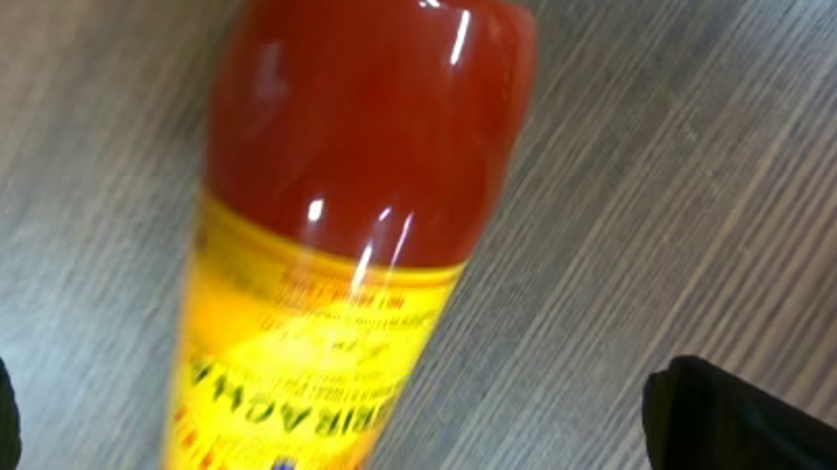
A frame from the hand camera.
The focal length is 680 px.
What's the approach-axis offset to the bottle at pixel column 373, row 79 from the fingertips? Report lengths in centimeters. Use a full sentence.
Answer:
In the gripper's forward direction, the gap from the tips to the bottle at pixel column 373, row 79 measures 4.0 centimeters.
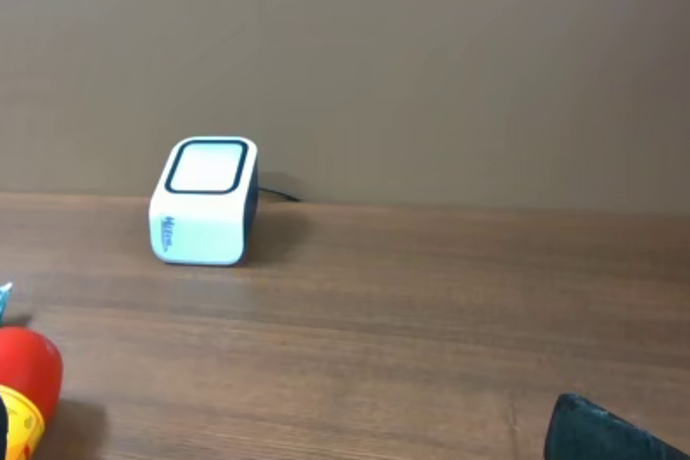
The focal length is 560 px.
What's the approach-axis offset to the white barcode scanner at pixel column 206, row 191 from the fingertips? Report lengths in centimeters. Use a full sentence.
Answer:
In the gripper's forward direction, the gap from the tips to the white barcode scanner at pixel column 206, row 191 measures 41.2 centimeters.
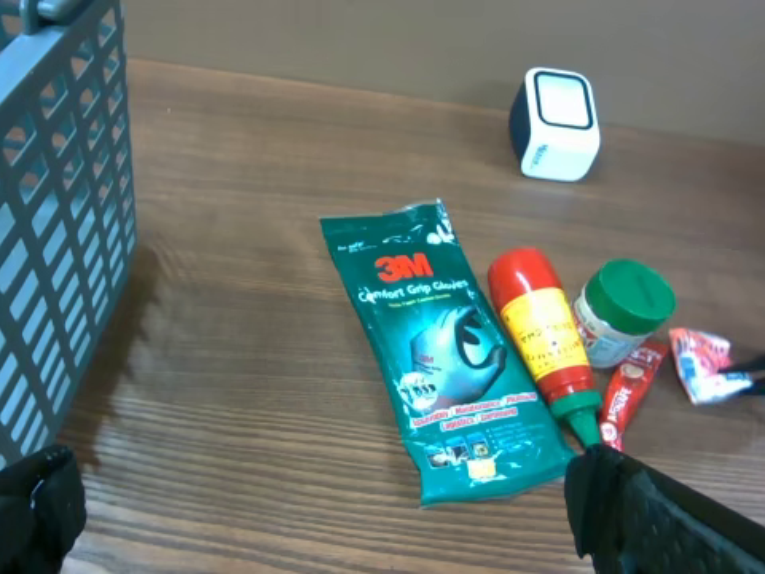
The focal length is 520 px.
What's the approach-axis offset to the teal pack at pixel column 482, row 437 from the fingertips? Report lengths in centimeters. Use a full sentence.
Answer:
In the gripper's forward direction, the gap from the tips to the teal pack at pixel column 482, row 437 measures 23.3 centimeters.
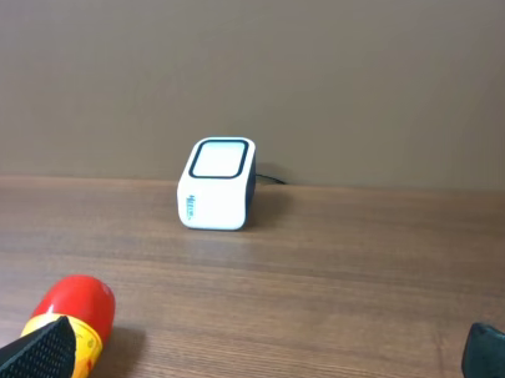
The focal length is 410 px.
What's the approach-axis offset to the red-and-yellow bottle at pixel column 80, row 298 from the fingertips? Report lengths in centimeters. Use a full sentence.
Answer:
In the gripper's forward direction, the gap from the tips to the red-and-yellow bottle at pixel column 80, row 298 measures 18.2 centimeters.
